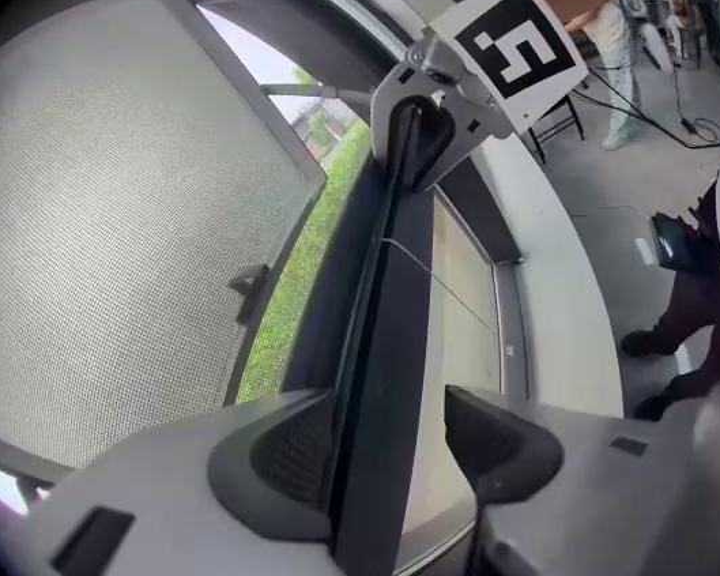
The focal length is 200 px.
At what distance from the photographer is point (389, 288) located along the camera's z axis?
15.2 cm

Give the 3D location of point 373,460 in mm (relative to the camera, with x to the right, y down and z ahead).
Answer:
(5, 101, 99)

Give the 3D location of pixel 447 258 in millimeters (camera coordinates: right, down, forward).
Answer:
(292, -103, 648)

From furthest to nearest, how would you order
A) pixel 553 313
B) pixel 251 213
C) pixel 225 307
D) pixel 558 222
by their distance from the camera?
pixel 558 222, pixel 553 313, pixel 251 213, pixel 225 307

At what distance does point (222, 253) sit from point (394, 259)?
35.5 centimetres

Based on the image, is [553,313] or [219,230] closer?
[219,230]

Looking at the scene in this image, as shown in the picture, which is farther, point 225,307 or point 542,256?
point 542,256

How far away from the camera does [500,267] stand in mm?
732

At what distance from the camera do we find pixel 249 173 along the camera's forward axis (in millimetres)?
411

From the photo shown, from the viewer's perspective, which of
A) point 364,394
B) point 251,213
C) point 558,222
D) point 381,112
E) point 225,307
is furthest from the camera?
point 558,222

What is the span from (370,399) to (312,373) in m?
0.038

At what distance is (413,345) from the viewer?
168mm

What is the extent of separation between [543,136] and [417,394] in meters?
2.159

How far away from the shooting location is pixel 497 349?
0.634 m

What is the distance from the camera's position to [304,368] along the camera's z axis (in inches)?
3.85

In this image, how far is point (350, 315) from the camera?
0.398 feet

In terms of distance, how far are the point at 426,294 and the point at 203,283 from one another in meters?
0.372

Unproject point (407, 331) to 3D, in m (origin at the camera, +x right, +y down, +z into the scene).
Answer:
(0.039, 0.036, 0.165)

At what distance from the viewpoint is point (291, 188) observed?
50.8 cm

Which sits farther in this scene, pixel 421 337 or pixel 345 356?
pixel 421 337

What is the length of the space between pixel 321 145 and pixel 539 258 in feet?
2.875

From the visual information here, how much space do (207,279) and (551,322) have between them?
3.122 feet

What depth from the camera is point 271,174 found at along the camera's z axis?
458 mm
